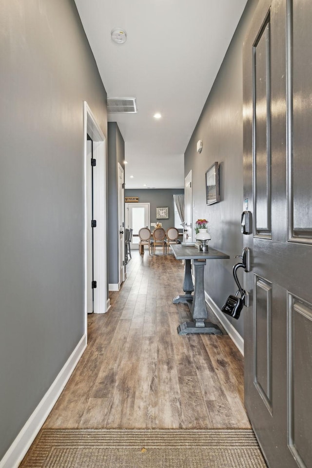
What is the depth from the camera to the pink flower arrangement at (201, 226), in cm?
296.0
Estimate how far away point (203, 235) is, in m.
2.814
